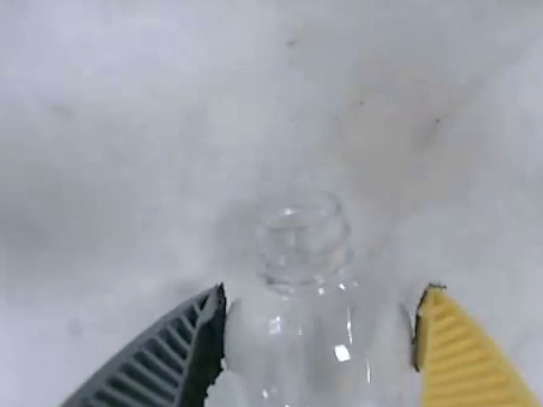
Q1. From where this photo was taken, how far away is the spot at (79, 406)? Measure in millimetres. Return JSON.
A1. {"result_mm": 90}

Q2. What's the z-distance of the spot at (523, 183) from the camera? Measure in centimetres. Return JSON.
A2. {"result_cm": 12.7}

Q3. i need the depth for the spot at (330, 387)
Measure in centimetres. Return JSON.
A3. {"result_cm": 13.5}

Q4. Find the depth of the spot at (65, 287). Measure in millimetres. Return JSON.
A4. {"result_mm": 146}

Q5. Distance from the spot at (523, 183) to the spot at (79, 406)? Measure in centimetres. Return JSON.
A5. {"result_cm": 10.6}

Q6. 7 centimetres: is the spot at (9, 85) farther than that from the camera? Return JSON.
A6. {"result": true}

